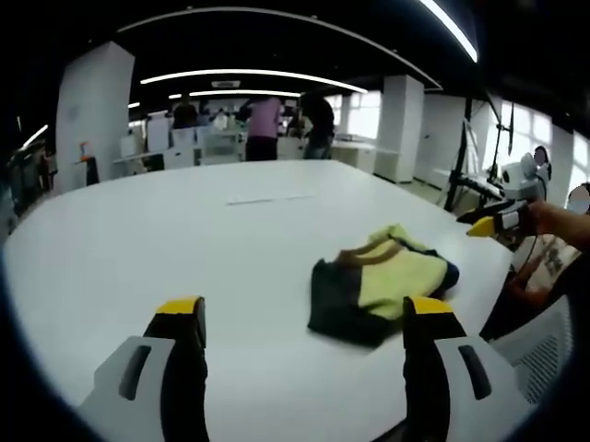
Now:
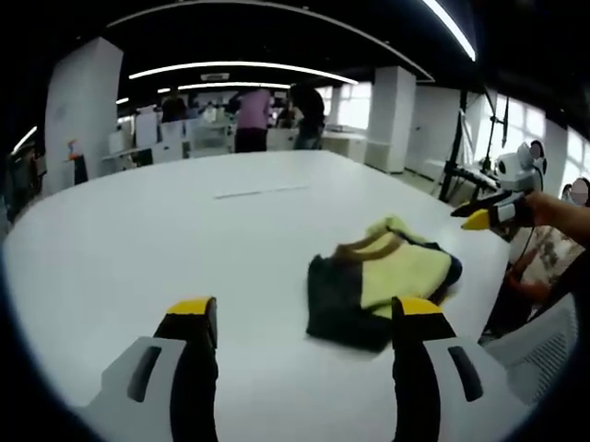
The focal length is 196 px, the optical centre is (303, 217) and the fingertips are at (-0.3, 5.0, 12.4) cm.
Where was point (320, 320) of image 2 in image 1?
[322, 318]
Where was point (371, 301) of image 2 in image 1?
[367, 301]
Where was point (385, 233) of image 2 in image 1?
[386, 240]
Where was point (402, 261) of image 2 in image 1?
[400, 267]
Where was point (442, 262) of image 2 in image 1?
[438, 268]
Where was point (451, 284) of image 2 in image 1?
[447, 288]
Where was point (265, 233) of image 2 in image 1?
[274, 238]
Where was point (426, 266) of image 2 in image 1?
[423, 271]
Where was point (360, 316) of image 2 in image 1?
[357, 315]
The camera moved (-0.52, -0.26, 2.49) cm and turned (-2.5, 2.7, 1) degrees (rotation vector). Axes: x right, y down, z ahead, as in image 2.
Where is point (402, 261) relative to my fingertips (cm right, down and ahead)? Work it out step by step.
In image 1: (400, 267)
Lens distortion: large, but it has little effect on this depth
Without the rotation = (400, 267) rotated by (2.5, -2.7, -1) degrees = (389, 255)
Disparity in x = 389 - 402 = -13 px
Pixels from centre = 389 - 303 = 86 px
Depth = (focal length · move right - pixels from centre · move ahead) / disparity = (196 · (-0.52) - 86 · 2.49) / (-13) = (-101.92 - 214.14) / (-13) = -316.06 / (-13) = 24.3 cm
Right of the camera ≈ 13.8 cm
Down from the camera ≈ 6.3 cm
Offset = (right, down, depth) - fingertips = (13.8, 6.3, 24.3) - (-0.3, 5.0, 12.4) = (14.1, 1.3, 11.9) cm
Between the fingers? no
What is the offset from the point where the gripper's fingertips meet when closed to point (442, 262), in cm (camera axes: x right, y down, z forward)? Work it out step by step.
In image 1: (438, 268)
Lens distortion: large, but it has little effect on this depth
Without the rotation = (438, 268) rotated by (2.5, -2.7, -1) degrees = (424, 255)
Disparity in x = 424 - 442 = -18 px
Pixels from centre = 424 - 303 = 121 px
Depth = (focal length · move right - pixels from centre · move ahead) / disparity = (196 · (-0.52) - 121 · 2.49) / (-18) = (-101.92 - 301.29) / (-18) = -403.21 / (-18) = 22.4 cm
Right of the camera ≈ 19.9 cm
Down from the camera ≈ 6.6 cm
Offset = (right, down, depth) - fingertips = (19.9, 6.6, 22.4) - (-0.3, 5.0, 12.4) = (20.2, 1.6, 10.0) cm
Between the fingers? no
